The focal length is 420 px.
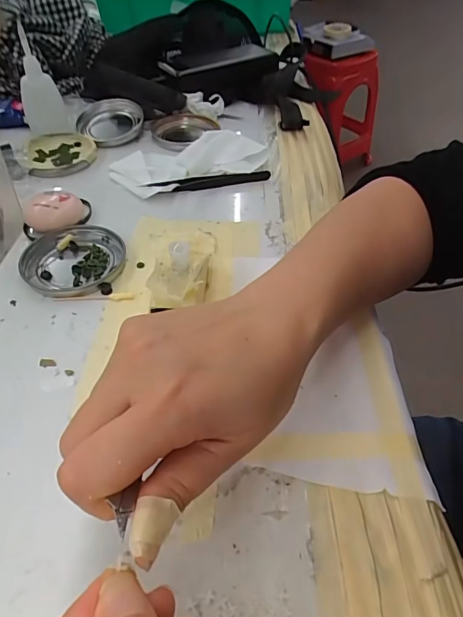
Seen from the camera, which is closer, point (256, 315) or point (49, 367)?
point (256, 315)

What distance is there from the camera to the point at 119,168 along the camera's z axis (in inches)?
17.20

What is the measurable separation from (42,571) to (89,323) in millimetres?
152

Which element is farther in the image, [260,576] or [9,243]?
[9,243]

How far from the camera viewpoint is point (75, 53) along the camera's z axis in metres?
0.575

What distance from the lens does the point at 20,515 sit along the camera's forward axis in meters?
0.212

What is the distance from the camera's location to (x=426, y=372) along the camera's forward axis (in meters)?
1.226

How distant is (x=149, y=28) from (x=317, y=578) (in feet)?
2.270

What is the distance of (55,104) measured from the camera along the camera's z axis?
1.581ft

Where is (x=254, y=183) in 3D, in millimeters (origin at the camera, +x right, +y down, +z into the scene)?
(24, -128, 433)

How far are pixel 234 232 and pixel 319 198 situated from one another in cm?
9.7

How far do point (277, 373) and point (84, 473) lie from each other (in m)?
0.084

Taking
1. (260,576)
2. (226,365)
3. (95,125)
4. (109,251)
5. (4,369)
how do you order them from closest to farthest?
(226,365)
(260,576)
(4,369)
(109,251)
(95,125)

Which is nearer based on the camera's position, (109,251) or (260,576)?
(260,576)

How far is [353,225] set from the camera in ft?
0.927

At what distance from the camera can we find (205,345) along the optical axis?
174mm

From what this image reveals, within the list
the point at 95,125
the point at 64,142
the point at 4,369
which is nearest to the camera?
the point at 4,369

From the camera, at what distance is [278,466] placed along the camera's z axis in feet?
0.748

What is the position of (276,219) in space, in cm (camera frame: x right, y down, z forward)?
(4.1, -8.2, 38.8)

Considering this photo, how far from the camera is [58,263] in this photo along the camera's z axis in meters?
0.343

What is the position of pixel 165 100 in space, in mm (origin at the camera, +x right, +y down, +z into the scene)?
(-77, -245, 499)

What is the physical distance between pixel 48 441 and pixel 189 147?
1.099 feet

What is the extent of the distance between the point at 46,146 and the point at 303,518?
0.454m
